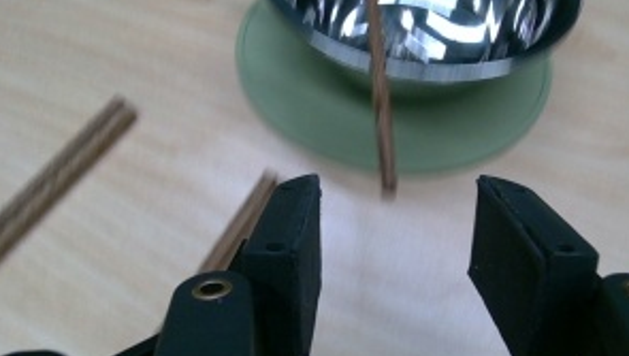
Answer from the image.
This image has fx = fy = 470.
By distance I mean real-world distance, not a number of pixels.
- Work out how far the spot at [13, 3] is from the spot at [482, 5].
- 25.0 centimetres
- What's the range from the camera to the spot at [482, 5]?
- 22.7 centimetres
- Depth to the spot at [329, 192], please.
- 19.7 centimetres
